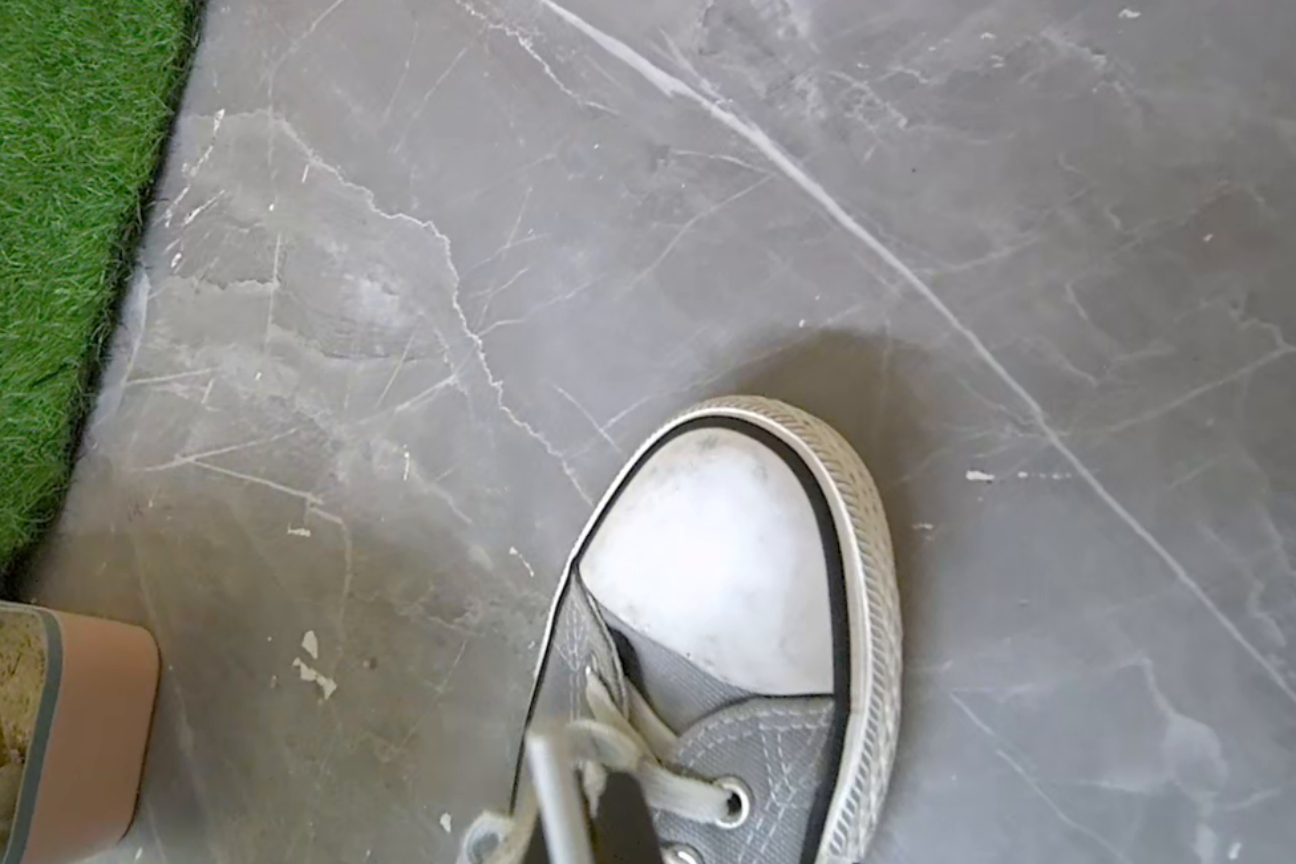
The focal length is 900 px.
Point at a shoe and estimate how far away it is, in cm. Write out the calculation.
Location: (721, 653)
Edges: (542, 655), (886, 783)
Apparent span = √((886 - 542)² + (783 - 655)²) = 367 px
Physical span ≈ 8.2 cm
Distance = focal length × physical span / apparent span = 900 × 8.2 / 367 = 20.1 cm
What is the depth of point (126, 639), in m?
0.36
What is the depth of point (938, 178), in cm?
23.8
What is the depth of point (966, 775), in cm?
20.0
